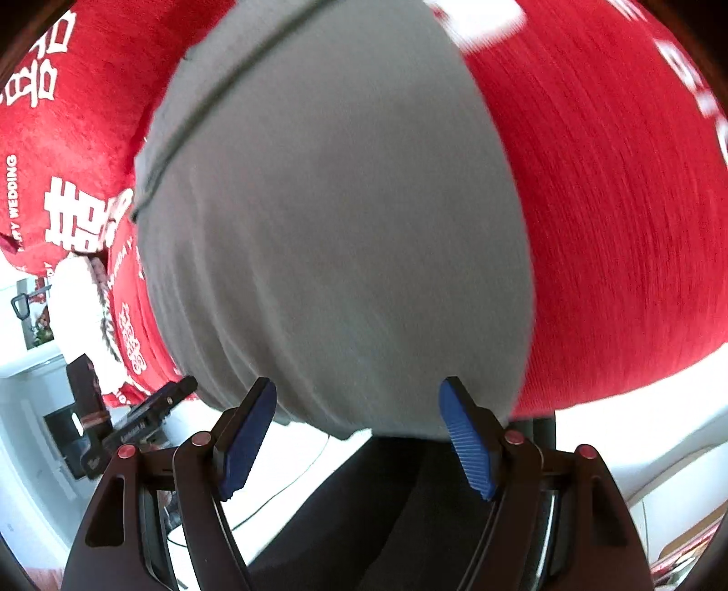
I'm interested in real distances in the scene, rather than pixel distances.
### Length of the straight line joining the point at <377, 114> and the point at <252, 98>?
10.9 cm

### Using depth, how far is the point at <292, 352> from the point at <180, 275>?
About 14.5 cm.

### Looking at this photo, what's the depth of the point at <252, 98>?
14.8 cm, roughly.

### How far into the scene is the point at <377, 114>, counting from the camera?
About 11.1 cm.

### Can you tell how far the point at <550, 301> is from the camera?
10.7 cm from the camera.

### So how far away from us is the point at <223, 332> in this picture?
Somewhere near 20.3 cm.

### how much further back is the point at <180, 275> compared to the point at <295, 383>
Something like 3.8 cm.

### Can you tell how far the point at <292, 352> is from the camera?
Roughly 17.4 cm.

